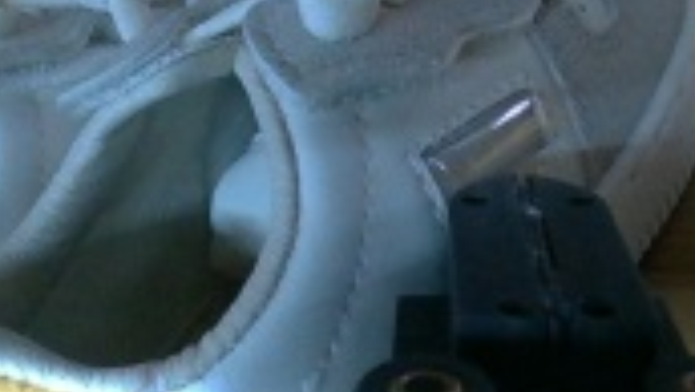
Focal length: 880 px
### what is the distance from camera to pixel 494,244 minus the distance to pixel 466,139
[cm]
-2.4 cm

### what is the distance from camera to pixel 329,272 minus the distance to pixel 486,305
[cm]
2.1 cm

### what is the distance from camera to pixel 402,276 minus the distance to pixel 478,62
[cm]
-2.6 cm

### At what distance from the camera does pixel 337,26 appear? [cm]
12.7 cm

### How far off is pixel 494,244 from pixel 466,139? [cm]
2.7 cm

